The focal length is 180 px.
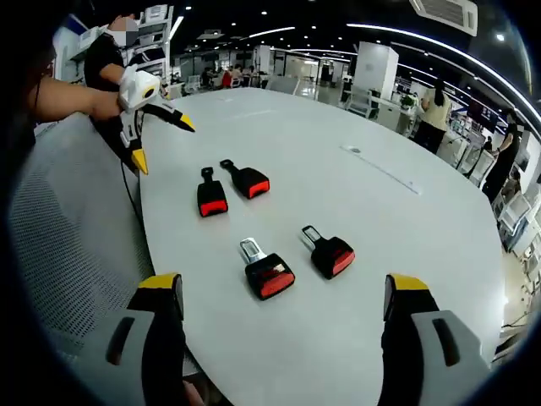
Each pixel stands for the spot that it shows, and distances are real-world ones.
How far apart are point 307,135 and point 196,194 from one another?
433mm

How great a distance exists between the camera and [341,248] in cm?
23.3

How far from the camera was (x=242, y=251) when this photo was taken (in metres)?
0.252

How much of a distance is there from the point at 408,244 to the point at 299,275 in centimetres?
23.1

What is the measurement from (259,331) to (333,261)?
5.12 inches

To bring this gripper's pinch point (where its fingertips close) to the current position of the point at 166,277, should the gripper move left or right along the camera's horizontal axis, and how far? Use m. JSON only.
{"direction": "left", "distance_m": 0.073}

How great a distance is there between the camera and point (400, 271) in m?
0.231

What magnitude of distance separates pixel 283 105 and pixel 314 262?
0.909 meters

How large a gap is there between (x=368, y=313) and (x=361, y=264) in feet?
0.266

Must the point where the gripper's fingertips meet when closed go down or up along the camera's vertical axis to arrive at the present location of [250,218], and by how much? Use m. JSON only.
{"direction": "up", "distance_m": 0.034}

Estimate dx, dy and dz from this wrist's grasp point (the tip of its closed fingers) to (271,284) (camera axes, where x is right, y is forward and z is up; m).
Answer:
(-0.010, 0.068, -0.034)

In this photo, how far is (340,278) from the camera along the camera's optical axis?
226 mm

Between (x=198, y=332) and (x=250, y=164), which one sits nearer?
(x=198, y=332)

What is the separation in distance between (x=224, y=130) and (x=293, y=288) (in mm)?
560

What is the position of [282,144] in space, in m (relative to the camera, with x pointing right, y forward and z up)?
(0.018, 0.521, 0.174)

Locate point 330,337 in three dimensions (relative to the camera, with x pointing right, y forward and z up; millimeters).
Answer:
(63, 162, -161)

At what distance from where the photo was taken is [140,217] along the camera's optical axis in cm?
29.2

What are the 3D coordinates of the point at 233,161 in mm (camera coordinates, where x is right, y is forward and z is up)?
(-108, 432, 100)

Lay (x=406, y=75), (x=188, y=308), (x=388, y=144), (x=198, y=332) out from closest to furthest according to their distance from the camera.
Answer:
(x=198, y=332) → (x=188, y=308) → (x=388, y=144) → (x=406, y=75)

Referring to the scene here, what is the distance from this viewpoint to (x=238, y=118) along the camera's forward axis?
690mm

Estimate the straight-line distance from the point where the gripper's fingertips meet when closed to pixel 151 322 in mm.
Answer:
96

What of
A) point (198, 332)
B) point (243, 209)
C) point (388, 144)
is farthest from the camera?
point (388, 144)

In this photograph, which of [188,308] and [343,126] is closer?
[188,308]

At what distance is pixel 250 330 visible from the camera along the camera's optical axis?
0.167 m

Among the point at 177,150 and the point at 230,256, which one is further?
the point at 177,150

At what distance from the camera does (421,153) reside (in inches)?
29.18

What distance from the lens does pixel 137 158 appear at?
23.5 cm
